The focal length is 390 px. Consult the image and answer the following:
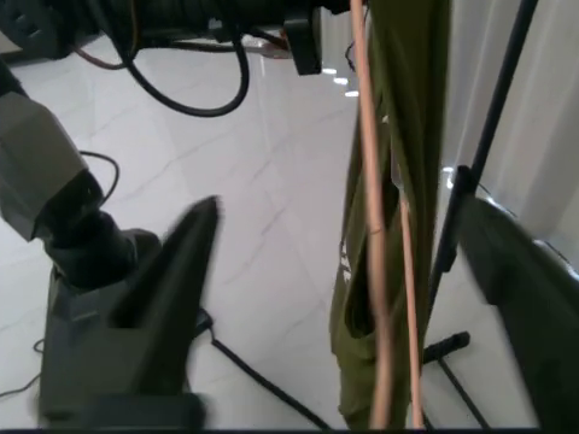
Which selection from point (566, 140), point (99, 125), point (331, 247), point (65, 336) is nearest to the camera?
point (65, 336)

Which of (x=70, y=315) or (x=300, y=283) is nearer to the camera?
(x=70, y=315)

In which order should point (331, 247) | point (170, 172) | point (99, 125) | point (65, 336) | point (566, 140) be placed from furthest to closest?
point (99, 125) > point (170, 172) > point (331, 247) > point (566, 140) > point (65, 336)

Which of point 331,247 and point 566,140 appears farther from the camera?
point 331,247

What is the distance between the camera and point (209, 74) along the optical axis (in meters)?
2.800

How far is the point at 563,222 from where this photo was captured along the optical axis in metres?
1.392

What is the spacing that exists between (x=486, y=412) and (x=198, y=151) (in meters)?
1.791

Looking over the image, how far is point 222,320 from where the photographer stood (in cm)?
140.9

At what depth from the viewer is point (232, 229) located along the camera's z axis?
1735 millimetres

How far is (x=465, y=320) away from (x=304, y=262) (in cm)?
62.4

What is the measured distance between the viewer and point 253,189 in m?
1.925

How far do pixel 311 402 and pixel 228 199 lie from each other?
1023 mm

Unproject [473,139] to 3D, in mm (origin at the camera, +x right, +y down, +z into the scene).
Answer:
(787, -332, 1618)

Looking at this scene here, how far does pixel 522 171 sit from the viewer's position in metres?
1.463

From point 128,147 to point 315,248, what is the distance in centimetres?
132.5

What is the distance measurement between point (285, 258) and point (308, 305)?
0.247m

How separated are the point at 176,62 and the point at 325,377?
266.9 centimetres

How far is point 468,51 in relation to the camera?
1454 millimetres

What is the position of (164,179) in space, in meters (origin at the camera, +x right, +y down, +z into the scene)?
(-0.631, -0.193, 2.020)

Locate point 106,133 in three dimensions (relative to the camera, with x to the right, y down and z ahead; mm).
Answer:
(-1104, -509, 2418)

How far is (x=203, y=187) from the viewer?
1955mm

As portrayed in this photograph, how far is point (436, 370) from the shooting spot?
1189mm

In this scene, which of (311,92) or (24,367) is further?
(311,92)
